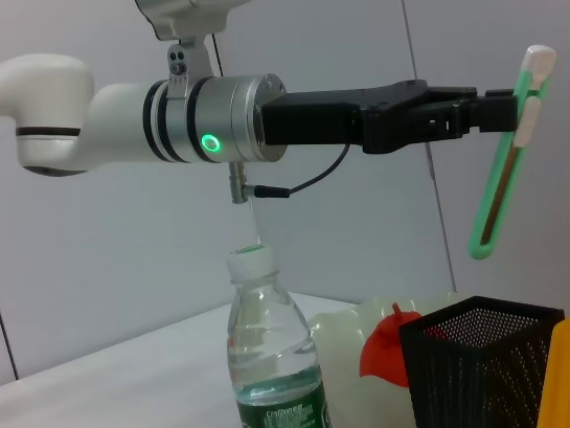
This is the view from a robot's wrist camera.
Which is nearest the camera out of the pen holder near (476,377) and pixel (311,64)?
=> The pen holder near (476,377)
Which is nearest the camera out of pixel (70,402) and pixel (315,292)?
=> Pixel (70,402)
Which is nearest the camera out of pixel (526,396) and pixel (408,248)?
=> Pixel (526,396)
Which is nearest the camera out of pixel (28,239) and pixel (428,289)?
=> Pixel (428,289)
